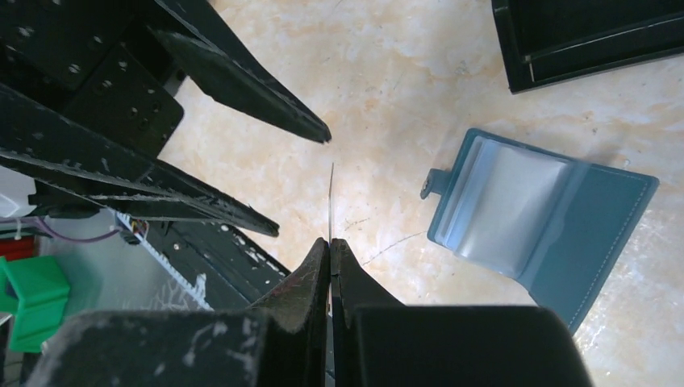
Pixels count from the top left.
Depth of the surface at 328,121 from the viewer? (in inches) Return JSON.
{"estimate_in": 14.4}
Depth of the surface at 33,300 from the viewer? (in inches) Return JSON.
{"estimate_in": 25.2}
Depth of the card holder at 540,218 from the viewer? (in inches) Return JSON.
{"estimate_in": 10.1}
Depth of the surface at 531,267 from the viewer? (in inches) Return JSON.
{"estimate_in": 10.4}
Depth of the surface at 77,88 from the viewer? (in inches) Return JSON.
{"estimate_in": 5.1}
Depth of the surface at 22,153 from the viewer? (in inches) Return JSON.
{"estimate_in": 4.0}
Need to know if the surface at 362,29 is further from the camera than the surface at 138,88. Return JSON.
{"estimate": true}
